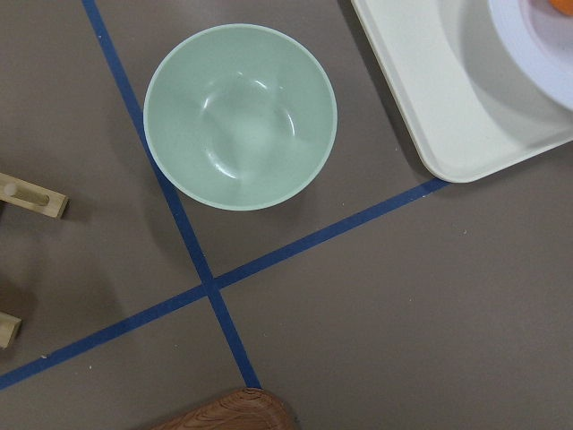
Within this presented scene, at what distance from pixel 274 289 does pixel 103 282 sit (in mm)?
134

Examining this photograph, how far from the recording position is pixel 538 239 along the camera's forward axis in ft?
1.146

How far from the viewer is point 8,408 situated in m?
0.312

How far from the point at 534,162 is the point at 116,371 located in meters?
0.382

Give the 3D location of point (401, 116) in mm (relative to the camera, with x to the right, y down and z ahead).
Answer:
(95, -84, 345)

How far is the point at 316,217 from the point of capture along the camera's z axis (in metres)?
0.340

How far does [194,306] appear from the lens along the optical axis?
32.7 cm

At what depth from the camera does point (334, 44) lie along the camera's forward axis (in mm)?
354

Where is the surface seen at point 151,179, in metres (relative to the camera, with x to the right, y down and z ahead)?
(-0.109, -0.030, 0.335)

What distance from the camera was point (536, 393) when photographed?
33.5 cm

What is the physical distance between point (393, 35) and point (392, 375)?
0.928ft

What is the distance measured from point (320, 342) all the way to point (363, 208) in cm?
11.4

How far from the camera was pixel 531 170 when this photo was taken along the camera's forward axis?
355mm

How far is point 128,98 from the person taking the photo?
340mm

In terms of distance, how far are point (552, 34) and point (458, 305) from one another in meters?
0.255

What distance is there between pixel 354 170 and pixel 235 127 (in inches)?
4.10

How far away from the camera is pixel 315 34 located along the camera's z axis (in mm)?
353

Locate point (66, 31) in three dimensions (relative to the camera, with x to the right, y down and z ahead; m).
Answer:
(-0.183, -0.154, 0.345)

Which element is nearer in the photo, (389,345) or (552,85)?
(389,345)

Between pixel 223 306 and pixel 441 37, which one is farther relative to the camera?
pixel 441 37
